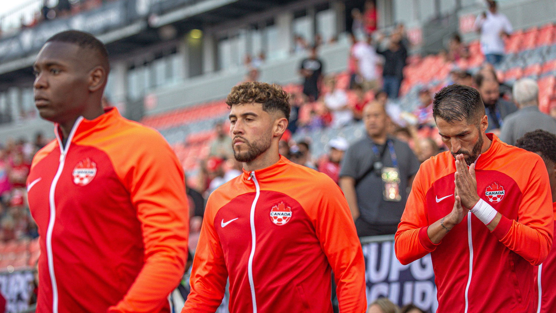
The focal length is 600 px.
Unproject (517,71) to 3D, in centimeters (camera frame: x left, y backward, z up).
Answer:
(-476, -1184, 169)

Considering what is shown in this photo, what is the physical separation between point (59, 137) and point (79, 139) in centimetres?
14

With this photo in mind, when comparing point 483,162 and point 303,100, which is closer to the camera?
point 483,162

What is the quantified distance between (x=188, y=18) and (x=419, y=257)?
25369 mm

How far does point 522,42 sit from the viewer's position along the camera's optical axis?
13.6m

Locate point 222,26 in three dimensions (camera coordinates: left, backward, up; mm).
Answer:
(2573, -27750, 6029)

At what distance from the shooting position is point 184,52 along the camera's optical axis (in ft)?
94.7

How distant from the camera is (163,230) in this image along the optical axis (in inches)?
100

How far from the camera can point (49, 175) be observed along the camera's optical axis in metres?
2.74

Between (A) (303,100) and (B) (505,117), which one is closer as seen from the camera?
(B) (505,117)

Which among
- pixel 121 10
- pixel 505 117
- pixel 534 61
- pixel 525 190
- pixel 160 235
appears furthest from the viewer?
pixel 121 10

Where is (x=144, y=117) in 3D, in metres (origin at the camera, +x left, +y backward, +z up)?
(6.49, -28.91, 1.88)

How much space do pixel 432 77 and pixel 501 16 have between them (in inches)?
92.0

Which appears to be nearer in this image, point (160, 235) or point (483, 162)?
point (160, 235)

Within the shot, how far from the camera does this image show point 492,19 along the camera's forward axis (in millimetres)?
12281

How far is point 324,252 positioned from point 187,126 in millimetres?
21004

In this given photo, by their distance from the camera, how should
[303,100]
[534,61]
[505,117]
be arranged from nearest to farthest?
1. [505,117]
2. [534,61]
3. [303,100]

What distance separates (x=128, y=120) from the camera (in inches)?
116

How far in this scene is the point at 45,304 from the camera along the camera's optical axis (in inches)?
106

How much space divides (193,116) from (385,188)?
19.7 metres

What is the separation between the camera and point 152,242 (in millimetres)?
2527

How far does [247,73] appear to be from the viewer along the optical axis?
22250 mm

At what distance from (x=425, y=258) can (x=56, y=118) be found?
157 inches
